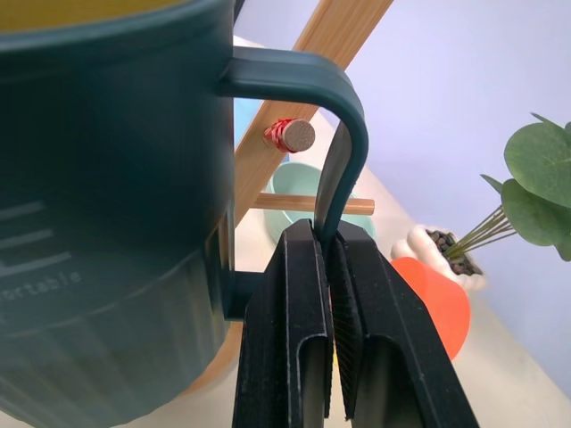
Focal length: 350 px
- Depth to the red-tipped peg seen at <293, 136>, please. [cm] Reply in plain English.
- The red-tipped peg seen at <293, 136> appears at a camera distance of 12.0 centimetres.
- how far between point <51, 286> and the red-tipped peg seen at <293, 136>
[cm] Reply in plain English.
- The Euclidean distance from point <51, 286> to the red-tipped peg seen at <293, 136> measures 8.3 centimetres.
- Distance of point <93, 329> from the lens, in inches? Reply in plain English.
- In this image, the depth of point <93, 329> is roughly 2.7 inches.
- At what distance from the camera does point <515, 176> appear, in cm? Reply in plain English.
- From the viewpoint of this photo, point <515, 176> is 30.4 centimetres away.
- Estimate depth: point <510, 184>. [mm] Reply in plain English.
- From the viewpoint of this photo, point <510, 184> is 335 millimetres away.
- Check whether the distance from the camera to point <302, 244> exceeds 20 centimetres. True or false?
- False
